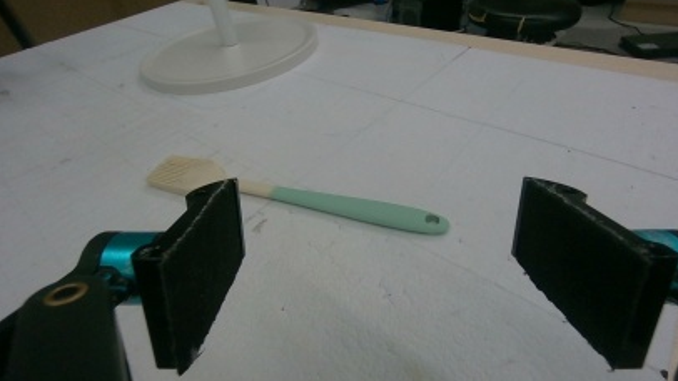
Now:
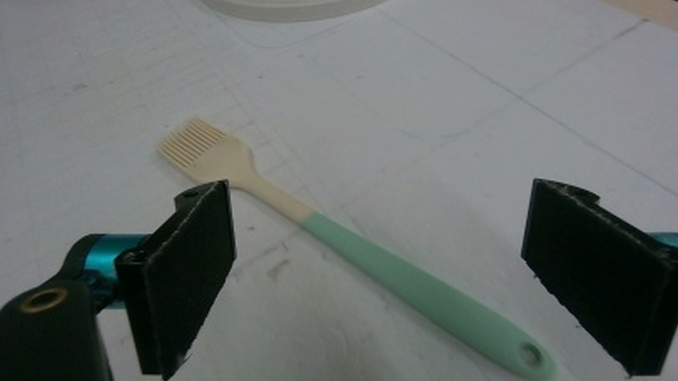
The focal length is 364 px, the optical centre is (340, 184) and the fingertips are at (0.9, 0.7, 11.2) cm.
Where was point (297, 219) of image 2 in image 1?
[266, 195]
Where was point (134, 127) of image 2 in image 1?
[122, 174]
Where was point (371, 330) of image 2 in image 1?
[332, 239]
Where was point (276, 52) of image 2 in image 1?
[223, 109]
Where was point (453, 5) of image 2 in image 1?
[345, 59]
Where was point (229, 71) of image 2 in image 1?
[189, 127]
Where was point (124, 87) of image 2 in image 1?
[104, 153]
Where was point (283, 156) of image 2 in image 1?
[246, 165]
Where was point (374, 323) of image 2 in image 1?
[334, 236]
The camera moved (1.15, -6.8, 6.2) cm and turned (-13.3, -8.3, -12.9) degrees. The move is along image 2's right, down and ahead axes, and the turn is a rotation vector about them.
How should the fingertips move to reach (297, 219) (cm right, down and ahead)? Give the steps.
In image 1: (266, 195)
Lens distortion: small
Corrected for the turn = (266, 195) rotated by (13.3, 8.3, 12.9) degrees = (327, 100)
Shift in y = 100 - 219 = -119 px
Pixels from centre = 100 - 184 = -84 px
Depth = (focal length * move down - pixels from centre * move ahead) / shift = (364 * (-6.8) - (-84) * 6.2) / (-119) = (-2475.2 - (-520.8)) / (-119) = -1954.4 / (-119) = 16.4 cm
Right of the camera = (x - centre x) * depth / focal length = (297 - 340) * 16.4 / 364 = -1.9 cm
Down from the camera = (y - centre y) * depth / focal length = (219 - 184) * 16.4 / 364 = 1.6 cm
Offset = (right, down, depth) - fingertips = (-1.9, 1.6, 16.4) - (0.9, 0.7, 11.2) = (-2.8, 0.9, 5.2) cm
If I closed now, would that point be between the fingertips? no
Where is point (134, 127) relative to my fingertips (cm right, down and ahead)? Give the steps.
In image 1: (122, 174)
Lens distortion: small
Corrected for the turn = (122, 174) rotated by (13.3, 8.3, 12.9) degrees = (197, 49)
Shift in y = 49 - 127 = -78 px
Pixels from centre = 49 - 184 = -135 px
Depth = (focal length * move down - pixels from centre * move ahead) / shift = (364 * (-6.8) - (-135) * 6.2) / (-78) = (-2475.2 - (-837)) / (-78) = -1638.2 / (-78) = 21.0 cm
Right of the camera = (x - centre x) * depth / focal length = (134 - 340) * 21.0 / 364 = -11.9 cm
Down from the camera = (y - centre y) * depth / focal length = (127 - 184) * 21.0 / 364 = -3.3 cm
Offset = (right, down, depth) - fingertips = (-11.9, -3.3, 21.0) - (0.9, 0.7, 11.2) = (-12.8, -4.0, 9.8) cm
If I closed now, would that point be between the fingertips? no
